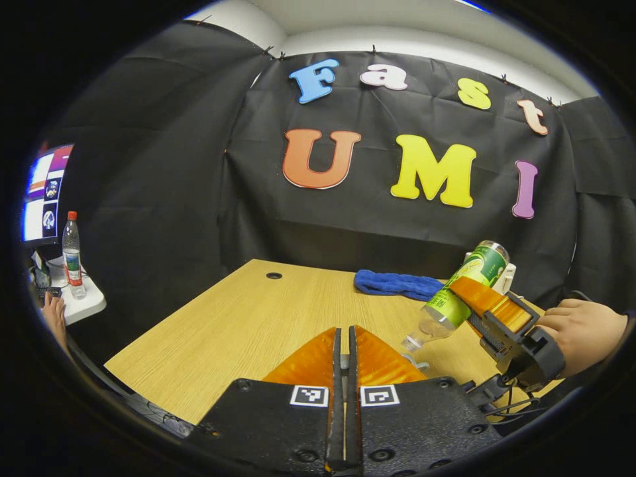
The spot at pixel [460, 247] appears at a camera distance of 66.6 centimeters.
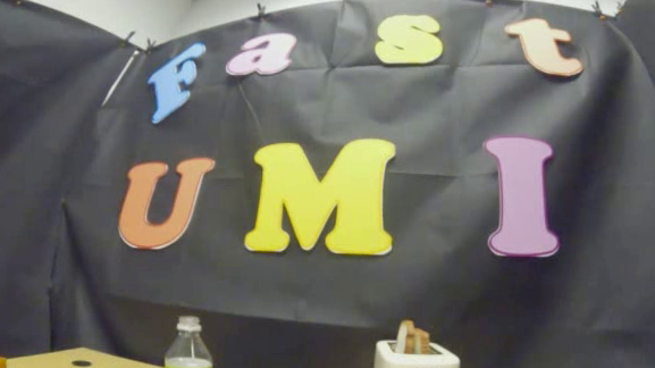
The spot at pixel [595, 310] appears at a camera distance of 54.3 centimeters.
